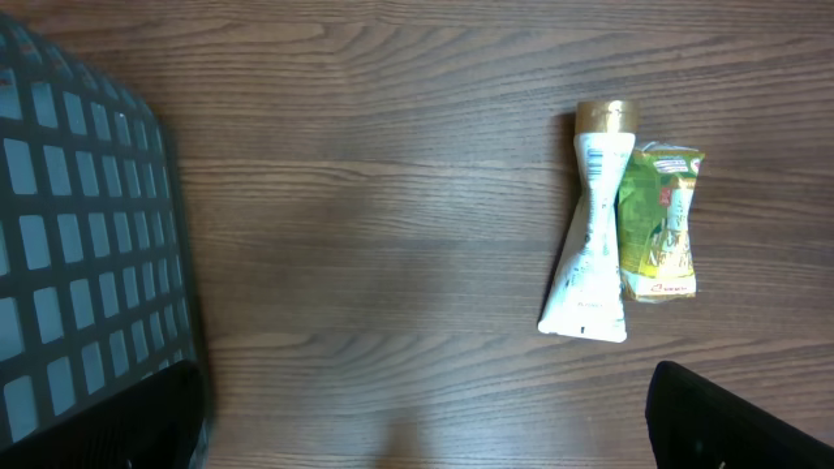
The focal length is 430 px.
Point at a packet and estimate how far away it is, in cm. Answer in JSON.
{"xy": [665, 164], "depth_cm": 33.4}
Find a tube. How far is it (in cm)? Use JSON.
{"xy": [583, 306], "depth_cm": 37.6}
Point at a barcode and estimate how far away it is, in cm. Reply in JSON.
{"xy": [594, 154], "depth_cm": 33.9}
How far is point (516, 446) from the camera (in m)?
0.412
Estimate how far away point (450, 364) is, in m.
0.406
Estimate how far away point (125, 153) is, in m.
0.294
